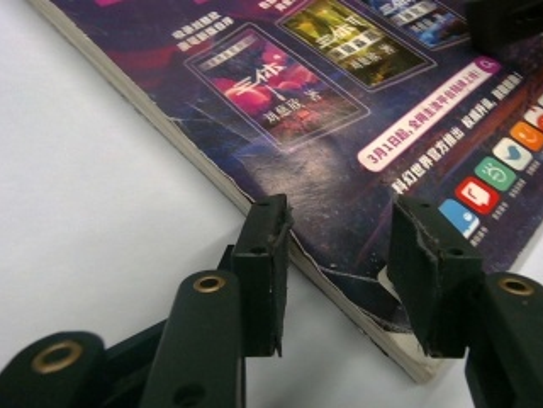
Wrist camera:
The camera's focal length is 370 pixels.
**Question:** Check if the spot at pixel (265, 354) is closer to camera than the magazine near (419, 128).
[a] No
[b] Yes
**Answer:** b

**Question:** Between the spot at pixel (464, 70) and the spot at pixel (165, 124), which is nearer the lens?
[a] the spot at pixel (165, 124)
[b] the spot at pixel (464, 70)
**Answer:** a

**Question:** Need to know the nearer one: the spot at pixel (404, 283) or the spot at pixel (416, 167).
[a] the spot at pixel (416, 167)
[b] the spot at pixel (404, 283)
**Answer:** b

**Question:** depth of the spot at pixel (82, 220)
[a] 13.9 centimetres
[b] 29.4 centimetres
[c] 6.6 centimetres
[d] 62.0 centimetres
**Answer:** a

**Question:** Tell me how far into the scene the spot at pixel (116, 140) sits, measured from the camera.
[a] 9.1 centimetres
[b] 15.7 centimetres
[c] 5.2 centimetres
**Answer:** b

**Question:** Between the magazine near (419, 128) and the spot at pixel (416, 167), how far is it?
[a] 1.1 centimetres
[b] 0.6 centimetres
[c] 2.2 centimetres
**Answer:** c

